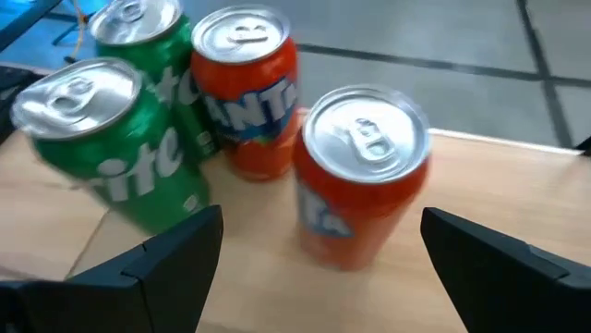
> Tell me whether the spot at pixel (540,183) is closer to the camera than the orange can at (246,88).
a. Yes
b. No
b
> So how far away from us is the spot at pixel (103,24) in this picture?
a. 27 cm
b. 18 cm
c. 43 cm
b
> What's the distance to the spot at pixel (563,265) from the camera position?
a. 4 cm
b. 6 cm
b
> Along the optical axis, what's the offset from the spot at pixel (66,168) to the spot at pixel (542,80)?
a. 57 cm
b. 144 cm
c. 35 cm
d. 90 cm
b
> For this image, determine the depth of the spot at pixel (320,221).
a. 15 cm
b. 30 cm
a
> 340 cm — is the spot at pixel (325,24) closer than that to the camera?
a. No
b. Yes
b
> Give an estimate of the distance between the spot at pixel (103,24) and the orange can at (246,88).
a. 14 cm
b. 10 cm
b
